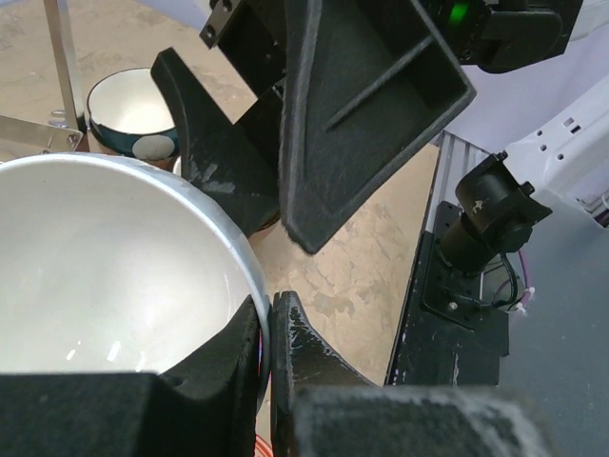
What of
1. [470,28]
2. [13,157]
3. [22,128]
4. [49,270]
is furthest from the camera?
[13,157]

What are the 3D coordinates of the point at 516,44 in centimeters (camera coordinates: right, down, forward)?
(11.8, -10.3, 23.0)

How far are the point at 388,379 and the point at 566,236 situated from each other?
430 millimetres

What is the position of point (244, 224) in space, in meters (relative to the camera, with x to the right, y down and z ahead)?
(-0.031, -0.002, 0.208)

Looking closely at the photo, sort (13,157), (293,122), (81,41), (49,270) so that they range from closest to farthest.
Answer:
(293,122) → (49,270) → (13,157) → (81,41)

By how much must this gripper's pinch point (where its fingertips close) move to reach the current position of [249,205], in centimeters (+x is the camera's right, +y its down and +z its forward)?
(-1.8, -3.8, 6.5)

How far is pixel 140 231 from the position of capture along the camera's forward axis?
162 millimetres

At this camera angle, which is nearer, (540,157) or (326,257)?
(540,157)

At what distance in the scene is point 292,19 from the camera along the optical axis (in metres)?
0.12

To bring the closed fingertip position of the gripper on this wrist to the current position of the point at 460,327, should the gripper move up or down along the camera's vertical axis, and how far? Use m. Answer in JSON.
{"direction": "down", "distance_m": 0.087}

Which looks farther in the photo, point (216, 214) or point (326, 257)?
point (326, 257)

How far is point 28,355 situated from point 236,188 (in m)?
0.12

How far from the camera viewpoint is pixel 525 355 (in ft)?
1.54

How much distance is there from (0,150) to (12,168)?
40.6 centimetres

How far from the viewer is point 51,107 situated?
0.51 m

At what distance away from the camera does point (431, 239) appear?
1.811 feet

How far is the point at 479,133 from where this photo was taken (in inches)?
28.56

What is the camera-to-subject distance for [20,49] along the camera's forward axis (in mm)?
555

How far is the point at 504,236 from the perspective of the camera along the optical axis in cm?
43.2

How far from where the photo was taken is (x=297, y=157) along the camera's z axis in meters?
0.11

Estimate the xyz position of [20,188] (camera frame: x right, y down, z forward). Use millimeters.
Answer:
(-95, -14, 133)

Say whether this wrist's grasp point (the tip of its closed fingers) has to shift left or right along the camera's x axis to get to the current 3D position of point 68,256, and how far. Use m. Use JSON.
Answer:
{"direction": "left", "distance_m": 0.084}

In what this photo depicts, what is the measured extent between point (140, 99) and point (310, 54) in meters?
0.37

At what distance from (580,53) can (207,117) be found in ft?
2.03

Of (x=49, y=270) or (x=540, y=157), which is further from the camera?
(x=540, y=157)

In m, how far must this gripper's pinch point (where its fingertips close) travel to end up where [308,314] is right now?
0.29

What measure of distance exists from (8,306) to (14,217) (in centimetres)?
3.6
